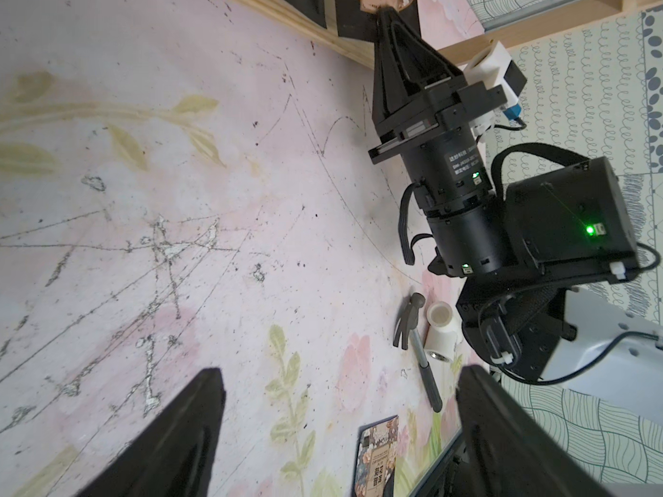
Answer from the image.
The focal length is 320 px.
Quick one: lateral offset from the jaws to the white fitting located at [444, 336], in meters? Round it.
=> 0.13 m to the right, roughly.
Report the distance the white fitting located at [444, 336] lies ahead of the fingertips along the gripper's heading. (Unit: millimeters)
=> Roughly 232 mm ahead of the tips.
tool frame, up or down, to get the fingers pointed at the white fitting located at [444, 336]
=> It's down in the gripper's frame.
